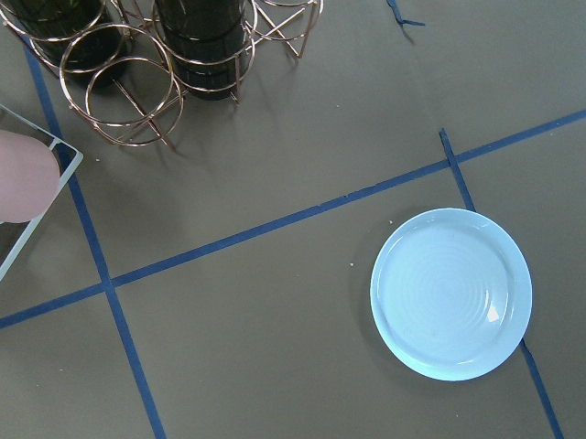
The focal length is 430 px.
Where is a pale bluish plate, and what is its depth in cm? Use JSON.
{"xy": [450, 283], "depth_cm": 47.3}
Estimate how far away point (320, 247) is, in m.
0.46
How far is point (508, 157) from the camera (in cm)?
50.0
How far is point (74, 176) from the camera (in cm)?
43.4
